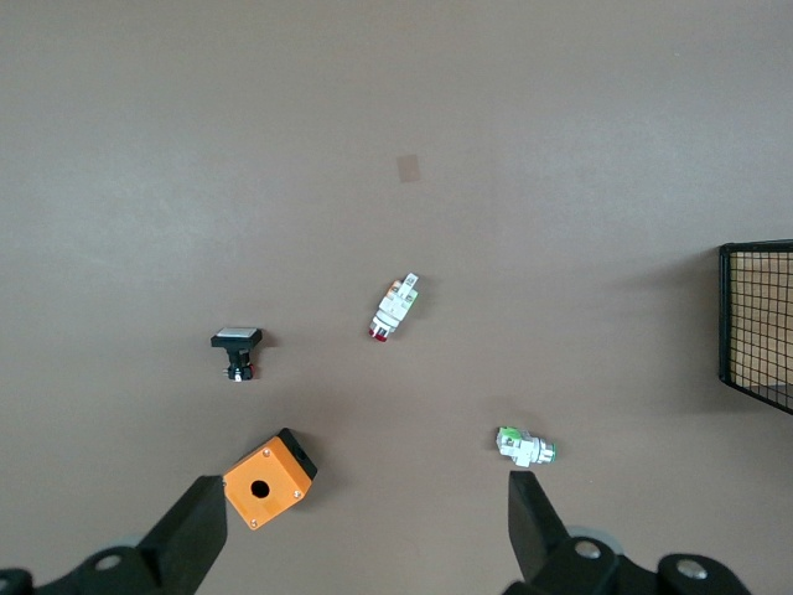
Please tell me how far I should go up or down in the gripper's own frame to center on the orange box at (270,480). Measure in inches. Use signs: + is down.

6.6

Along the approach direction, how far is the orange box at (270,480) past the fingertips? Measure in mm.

357

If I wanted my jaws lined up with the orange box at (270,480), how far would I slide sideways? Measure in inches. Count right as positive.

-5.3

